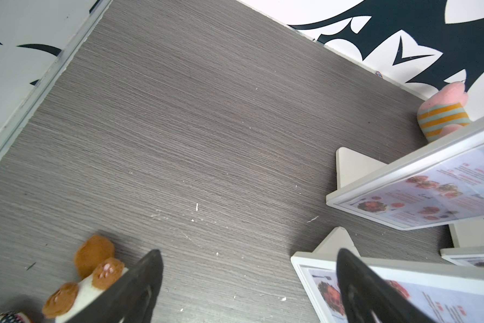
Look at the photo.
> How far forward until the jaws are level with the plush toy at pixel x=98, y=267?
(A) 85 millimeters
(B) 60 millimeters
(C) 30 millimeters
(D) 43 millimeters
B
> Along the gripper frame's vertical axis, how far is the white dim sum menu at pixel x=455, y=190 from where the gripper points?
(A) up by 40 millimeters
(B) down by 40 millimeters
B
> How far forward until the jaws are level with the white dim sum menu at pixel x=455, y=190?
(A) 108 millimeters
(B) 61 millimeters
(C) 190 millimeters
A
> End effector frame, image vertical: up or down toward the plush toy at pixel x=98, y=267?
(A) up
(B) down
B
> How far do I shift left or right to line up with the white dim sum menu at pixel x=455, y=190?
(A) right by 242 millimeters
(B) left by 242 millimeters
A
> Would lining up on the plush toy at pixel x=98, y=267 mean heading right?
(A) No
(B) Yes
A
